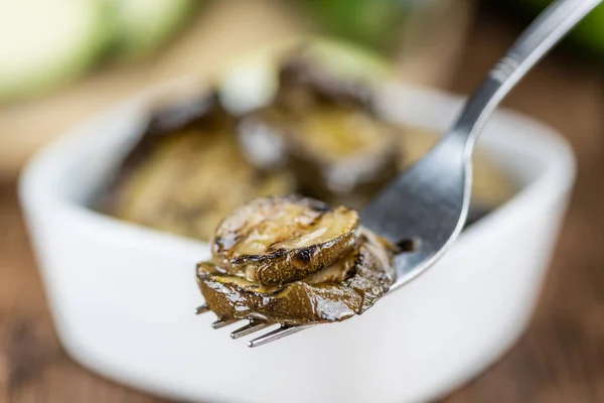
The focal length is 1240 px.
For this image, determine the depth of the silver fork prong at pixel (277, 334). 9.7 inches
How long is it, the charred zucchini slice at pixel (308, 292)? 1.4 inches
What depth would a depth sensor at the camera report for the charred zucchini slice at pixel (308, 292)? 9.4 inches
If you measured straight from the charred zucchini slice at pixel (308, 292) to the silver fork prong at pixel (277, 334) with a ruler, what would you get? 0.5 inches
